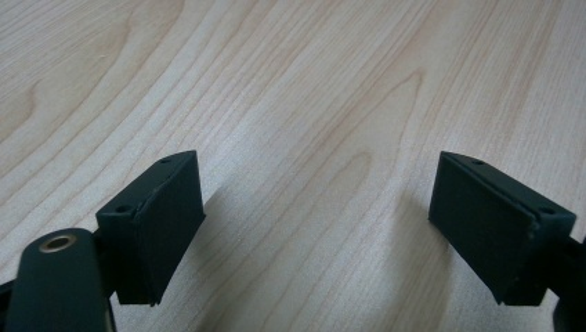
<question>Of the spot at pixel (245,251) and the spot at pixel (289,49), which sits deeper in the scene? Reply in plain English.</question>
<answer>Of the spot at pixel (245,251) and the spot at pixel (289,49), the camera is farther from the spot at pixel (289,49).</answer>
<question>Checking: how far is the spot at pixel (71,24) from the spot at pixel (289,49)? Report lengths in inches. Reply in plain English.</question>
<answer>The 3D distance between the spot at pixel (71,24) and the spot at pixel (289,49) comes to 4.2 inches.</answer>
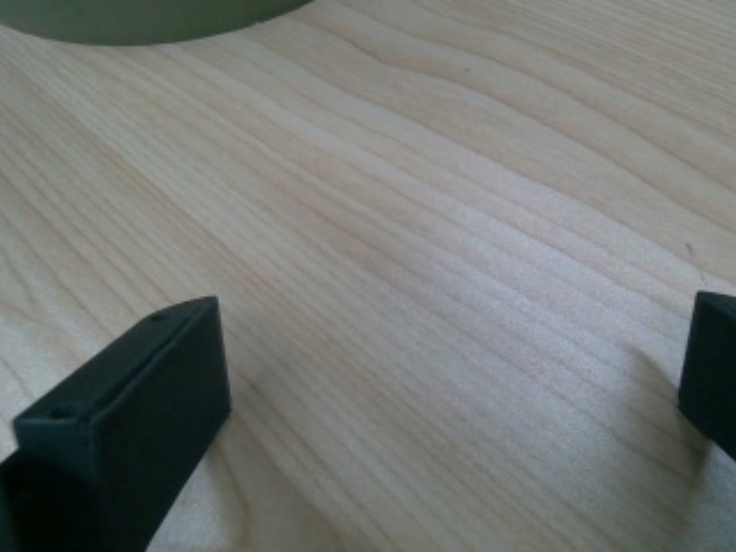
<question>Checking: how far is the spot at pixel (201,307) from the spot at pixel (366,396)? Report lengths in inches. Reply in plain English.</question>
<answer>The 3D distance between the spot at pixel (201,307) and the spot at pixel (366,396) comes to 1.4 inches.</answer>
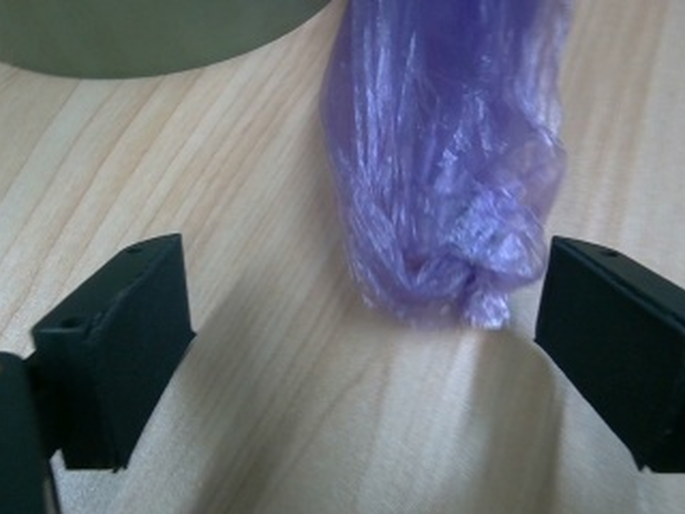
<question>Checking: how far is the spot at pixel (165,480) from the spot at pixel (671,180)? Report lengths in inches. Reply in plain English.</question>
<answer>The 3D distance between the spot at pixel (165,480) and the spot at pixel (671,180) comes to 5.8 inches.</answer>
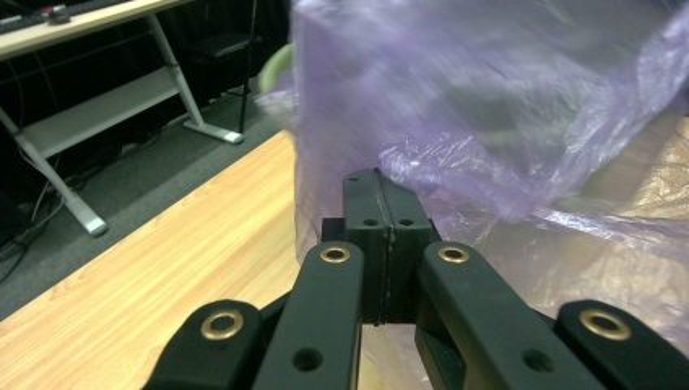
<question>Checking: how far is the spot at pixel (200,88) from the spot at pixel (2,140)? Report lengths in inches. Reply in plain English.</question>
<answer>The 3D distance between the spot at pixel (200,88) and the spot at pixel (2,140) comes to 38.4 inches.</answer>
